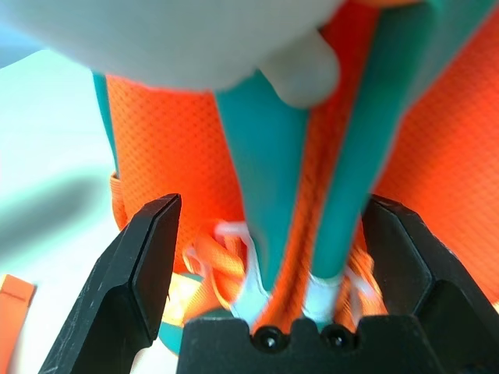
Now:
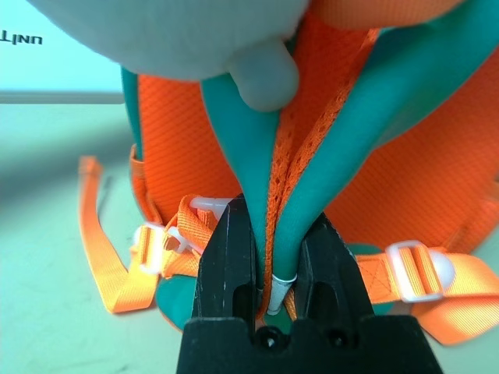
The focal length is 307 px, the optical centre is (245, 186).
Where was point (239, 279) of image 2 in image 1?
on the gripper
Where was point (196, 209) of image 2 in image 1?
moved
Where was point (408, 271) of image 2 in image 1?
out of view
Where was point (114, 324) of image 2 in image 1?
out of view
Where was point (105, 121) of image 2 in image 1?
[26, 184]
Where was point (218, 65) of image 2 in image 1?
moved
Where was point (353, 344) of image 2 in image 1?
on the gripper
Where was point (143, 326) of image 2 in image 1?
out of view
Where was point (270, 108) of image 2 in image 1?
moved
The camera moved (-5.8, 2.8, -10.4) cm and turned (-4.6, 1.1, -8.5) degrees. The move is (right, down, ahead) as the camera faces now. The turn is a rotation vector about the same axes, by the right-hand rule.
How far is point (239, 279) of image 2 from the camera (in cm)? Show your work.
In image 1: it moves with the camera, so can't triangulate
Depth by eye ≈ 7.9 cm
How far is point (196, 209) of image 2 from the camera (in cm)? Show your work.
In image 1: it moved, so can't triangulate
Depth by eye ≈ 12.9 cm
